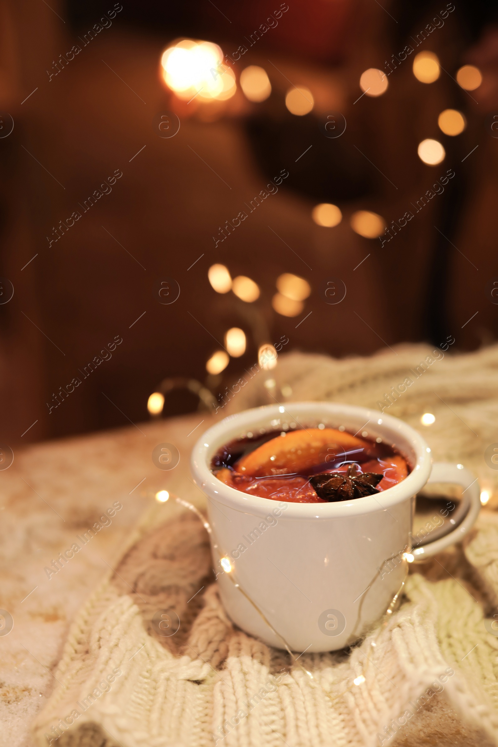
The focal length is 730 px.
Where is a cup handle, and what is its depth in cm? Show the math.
Pixel: (461, 512)
Opposite edges: (434, 554), (464, 467)
Size in pixels = sqrt((464 - 434)**2 + (554 - 467)**2) = 92 px
True size ~ 3.4 cm
Depth = focal length * true size / size in pixels = 730 * 3.4 / 92 = 27.0 cm
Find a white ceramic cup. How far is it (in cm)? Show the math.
Pixel: (321, 541)
Opposite edges: (220, 583), (462, 467)
Size in pixels = sqrt((462 - 220)**2 + (583 - 467)**2) = 268 px
True size ~ 9.0 cm
Depth = focal length * true size / size in pixels = 730 * 9.0 / 268 = 24.5 cm
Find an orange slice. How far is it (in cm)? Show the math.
Pixel: (297, 452)
Opposite edges: (218, 474), (367, 443)
Size in pixels = sqrt((367 - 218)**2 + (474 - 443)**2) = 152 px
True size ~ 5.7 cm
Depth = focal length * true size / size in pixels = 730 * 5.7 / 152 = 27.4 cm
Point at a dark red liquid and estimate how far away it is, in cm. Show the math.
Pixel: (302, 462)
Opposite edges: (211, 465), (404, 458)
Size in pixels = sqrt((404 - 211)**2 + (465 - 458)**2) = 193 px
True size ~ 7.2 cm
Depth = focal length * true size / size in pixels = 730 * 7.2 / 193 = 27.2 cm
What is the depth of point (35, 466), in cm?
35.5
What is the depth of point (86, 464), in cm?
36.0
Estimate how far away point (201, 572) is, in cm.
28.7
